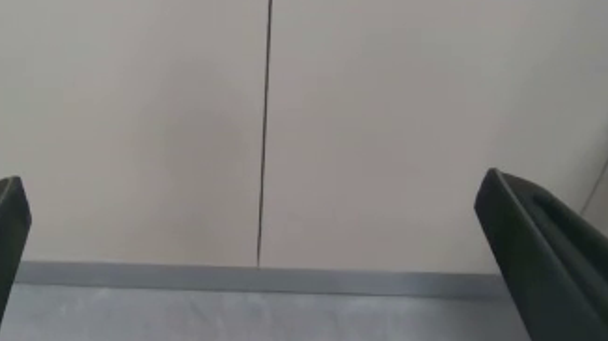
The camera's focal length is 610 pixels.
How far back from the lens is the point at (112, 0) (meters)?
0.622
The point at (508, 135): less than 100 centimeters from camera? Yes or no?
yes
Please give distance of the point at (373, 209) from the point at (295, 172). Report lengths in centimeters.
12.6
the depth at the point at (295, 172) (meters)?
0.790
